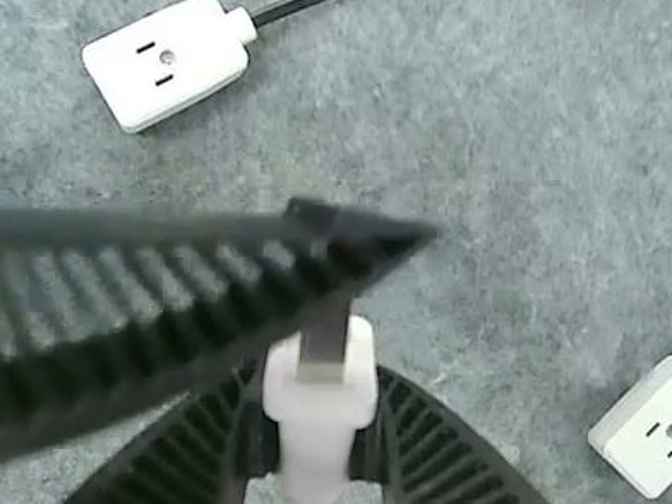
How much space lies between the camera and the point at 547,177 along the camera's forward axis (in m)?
0.295

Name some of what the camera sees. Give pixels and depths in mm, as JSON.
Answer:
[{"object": "white two-prong plug", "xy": [314, 391], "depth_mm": 122}]

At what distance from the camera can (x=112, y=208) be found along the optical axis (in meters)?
0.280

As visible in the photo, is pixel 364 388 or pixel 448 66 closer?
pixel 364 388

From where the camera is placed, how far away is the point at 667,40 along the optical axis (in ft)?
0.986

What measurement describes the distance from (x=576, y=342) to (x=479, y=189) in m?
0.071

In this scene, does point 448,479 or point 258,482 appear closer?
point 448,479

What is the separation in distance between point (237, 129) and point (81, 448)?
12.7 centimetres

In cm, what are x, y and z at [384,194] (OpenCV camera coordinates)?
(1.8, -2.2, 28.9)

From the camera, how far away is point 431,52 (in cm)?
29.0

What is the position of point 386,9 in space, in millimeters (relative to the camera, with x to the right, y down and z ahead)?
(19, -90, 288)

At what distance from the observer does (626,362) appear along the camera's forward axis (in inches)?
11.79

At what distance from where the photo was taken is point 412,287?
0.290m

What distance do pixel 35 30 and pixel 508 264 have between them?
0.190 m

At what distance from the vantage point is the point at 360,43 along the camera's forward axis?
0.943 ft

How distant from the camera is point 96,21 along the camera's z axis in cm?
27.8
